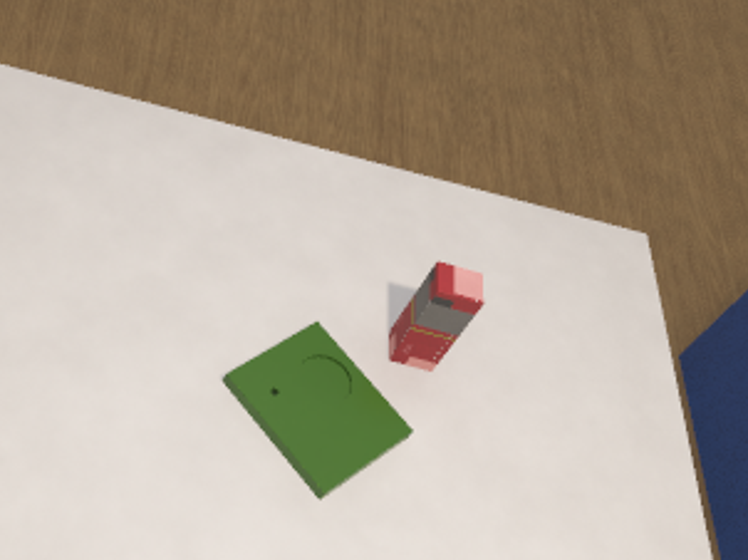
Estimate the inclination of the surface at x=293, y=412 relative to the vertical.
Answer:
~90°
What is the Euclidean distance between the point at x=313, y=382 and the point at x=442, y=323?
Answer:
~12.7 cm
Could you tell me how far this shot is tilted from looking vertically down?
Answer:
~43°
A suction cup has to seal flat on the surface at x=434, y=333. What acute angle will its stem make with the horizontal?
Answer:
~0°
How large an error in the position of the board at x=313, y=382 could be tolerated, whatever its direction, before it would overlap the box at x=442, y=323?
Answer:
~4.2 cm
